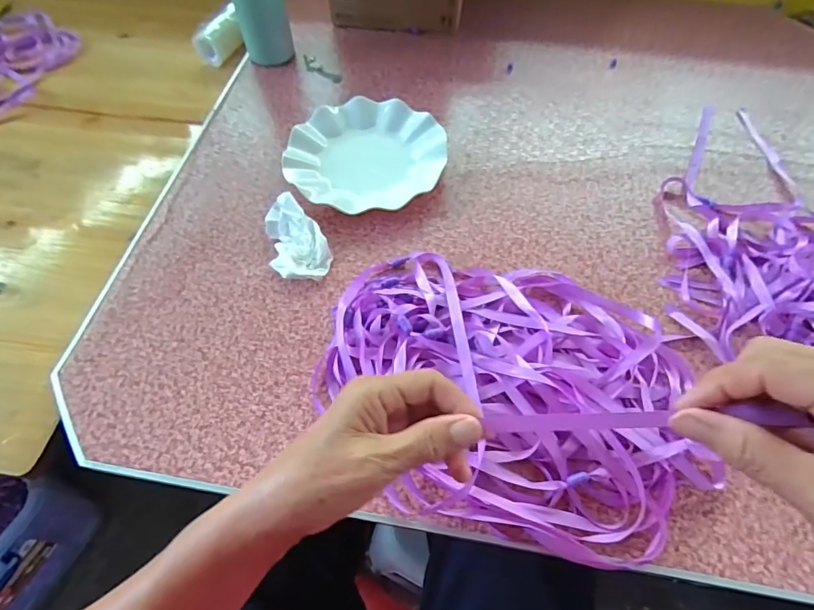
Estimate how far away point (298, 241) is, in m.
0.46
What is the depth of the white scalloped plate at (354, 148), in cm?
53.7
